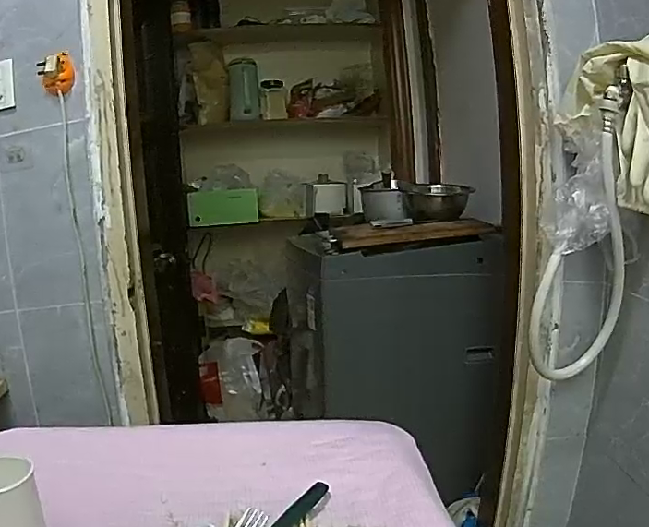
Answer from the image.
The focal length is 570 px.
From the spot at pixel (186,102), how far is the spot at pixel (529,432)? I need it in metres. 1.659
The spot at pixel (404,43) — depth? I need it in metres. 2.051
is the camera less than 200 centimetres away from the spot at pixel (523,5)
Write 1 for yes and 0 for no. 1
